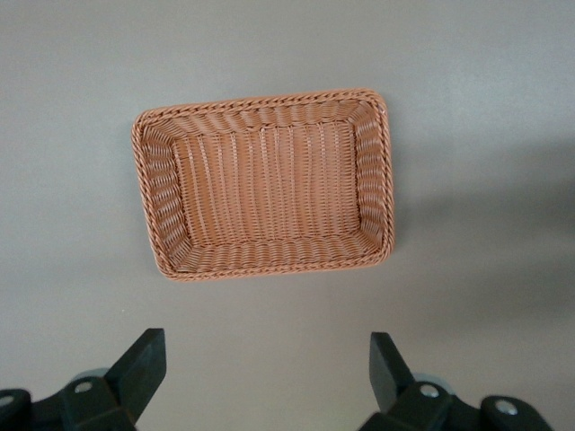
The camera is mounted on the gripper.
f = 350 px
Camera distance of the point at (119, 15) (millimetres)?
493 millimetres
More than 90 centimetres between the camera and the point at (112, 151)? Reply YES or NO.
NO
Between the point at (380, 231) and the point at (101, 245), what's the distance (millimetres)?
443 millimetres
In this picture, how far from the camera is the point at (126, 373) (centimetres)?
11.6 centimetres
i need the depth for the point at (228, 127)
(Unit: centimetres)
50.8 centimetres
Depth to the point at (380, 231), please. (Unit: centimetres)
50.1 centimetres
